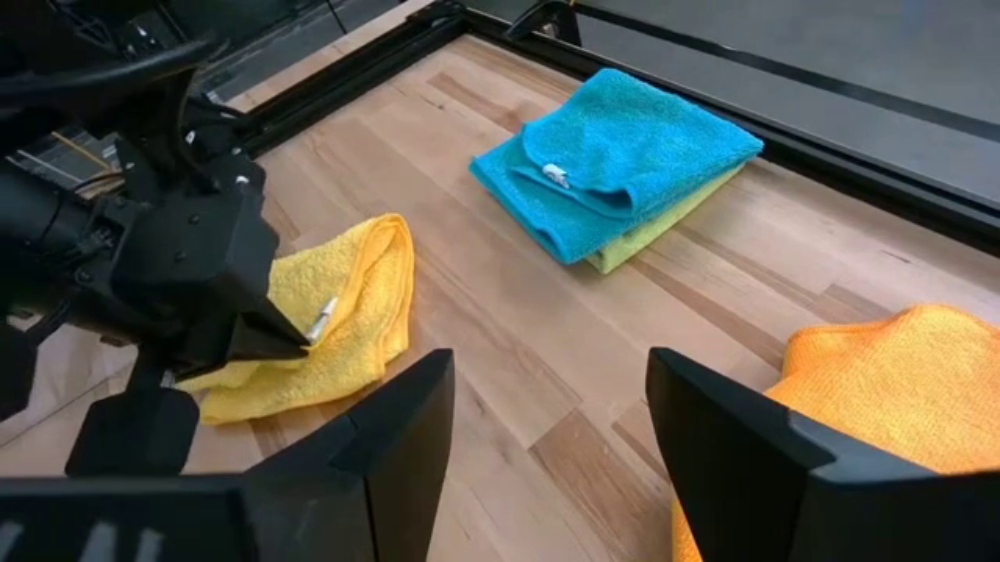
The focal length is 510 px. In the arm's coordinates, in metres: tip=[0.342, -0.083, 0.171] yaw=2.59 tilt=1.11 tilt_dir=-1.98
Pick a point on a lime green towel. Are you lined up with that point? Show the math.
Lime green towel: at (664, 219)
Going straight down, the gripper lands: below the image
Error right in the image ≈ 0.056 m
Error up in the image ≈ 0.213 m
Image right, in the arm's axes = (cos(yaw), sin(yaw)) = (cos(2.59), sin(2.59)) = (-0.852, 0.524)
Image up, in the arm's axes = (-sin(yaw), cos(yaw)) = (-0.524, -0.852)
Move = error right × image right + error up × image up = 0.056 × (-0.852, 0.524) + 0.213 × (-0.524, -0.852) = (-0.159, -0.152) m
New position = tip + move = (0.342, -0.083) + (-0.159, -0.152) = (0.183, -0.235) m
Distance to move = √((-0.159)² + (-0.152)²) = 0.220 m
Lined up (within 0.02 m)? 0.220 ≥ 0.02, so no
